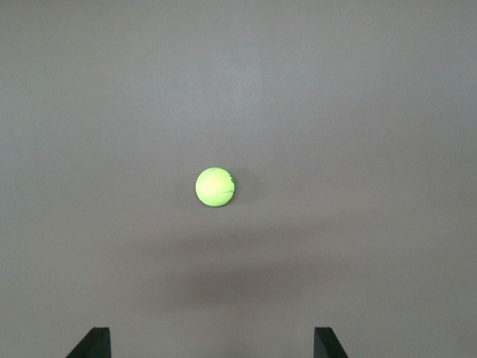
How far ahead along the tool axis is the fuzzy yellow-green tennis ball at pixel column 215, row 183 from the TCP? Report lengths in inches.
~16.6 in

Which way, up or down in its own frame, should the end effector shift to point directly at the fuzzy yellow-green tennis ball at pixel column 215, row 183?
up

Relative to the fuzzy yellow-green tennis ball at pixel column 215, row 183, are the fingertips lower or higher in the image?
lower

